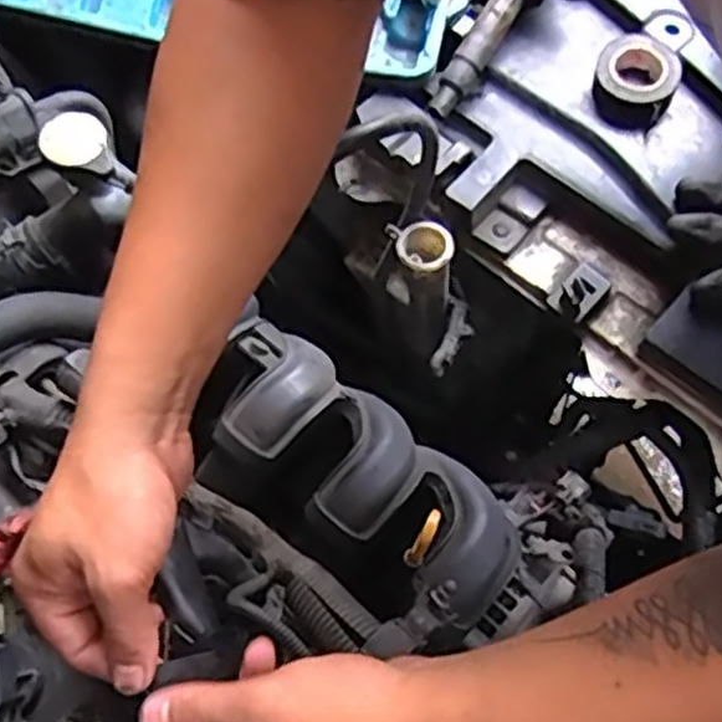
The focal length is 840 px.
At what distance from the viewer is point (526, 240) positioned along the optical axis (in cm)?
62.2

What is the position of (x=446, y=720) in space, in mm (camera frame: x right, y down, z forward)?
(34, 141, 322)

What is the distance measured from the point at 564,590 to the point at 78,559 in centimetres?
34.2

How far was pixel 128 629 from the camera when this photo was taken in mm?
369

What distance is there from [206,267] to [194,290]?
0.011m

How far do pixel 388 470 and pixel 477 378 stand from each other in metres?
0.246

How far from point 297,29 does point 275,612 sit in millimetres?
294

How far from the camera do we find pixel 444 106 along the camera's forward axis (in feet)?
2.063

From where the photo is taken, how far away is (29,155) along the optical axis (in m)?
0.608

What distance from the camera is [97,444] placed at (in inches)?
14.30

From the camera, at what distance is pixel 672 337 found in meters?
0.561

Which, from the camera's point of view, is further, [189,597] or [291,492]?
[291,492]

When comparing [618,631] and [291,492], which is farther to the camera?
[291,492]

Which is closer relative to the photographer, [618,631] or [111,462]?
[618,631]

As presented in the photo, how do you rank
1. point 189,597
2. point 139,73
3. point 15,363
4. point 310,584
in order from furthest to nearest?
point 139,73 → point 15,363 → point 310,584 → point 189,597

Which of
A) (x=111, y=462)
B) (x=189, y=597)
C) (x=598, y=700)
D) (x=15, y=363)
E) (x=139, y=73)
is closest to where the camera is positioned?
(x=598, y=700)

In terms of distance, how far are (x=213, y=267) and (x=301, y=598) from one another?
7.79 inches

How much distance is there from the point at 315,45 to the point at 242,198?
0.073 metres

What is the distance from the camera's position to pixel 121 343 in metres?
0.372

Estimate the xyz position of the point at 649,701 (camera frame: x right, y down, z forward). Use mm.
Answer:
(111, 131, 313)

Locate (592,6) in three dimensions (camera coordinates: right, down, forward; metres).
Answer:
(0.174, -0.265, 0.645)

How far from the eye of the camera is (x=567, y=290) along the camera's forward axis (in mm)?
587

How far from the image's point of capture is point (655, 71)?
2.006 feet
